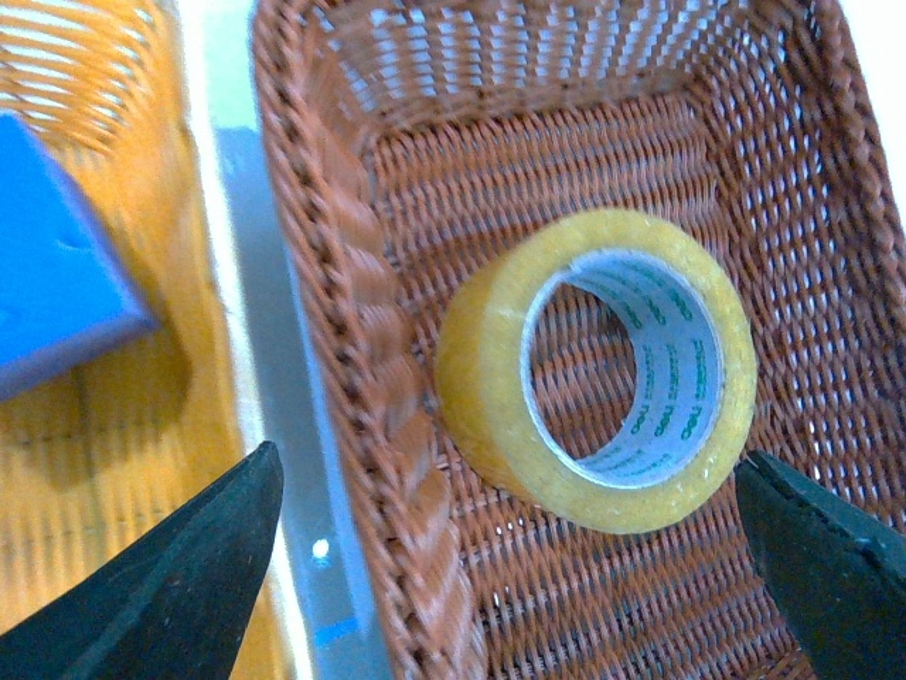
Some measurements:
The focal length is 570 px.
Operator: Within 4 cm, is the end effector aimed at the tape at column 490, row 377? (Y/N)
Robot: Y.
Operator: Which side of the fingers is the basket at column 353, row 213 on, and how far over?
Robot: Something like 4.3 cm to the left.
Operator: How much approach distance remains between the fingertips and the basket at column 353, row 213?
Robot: Around 11.5 cm to go.
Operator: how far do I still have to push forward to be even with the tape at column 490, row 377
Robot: That'd be 7.2 cm.
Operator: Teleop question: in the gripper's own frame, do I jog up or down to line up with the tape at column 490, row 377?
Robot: It's down in the gripper's frame.
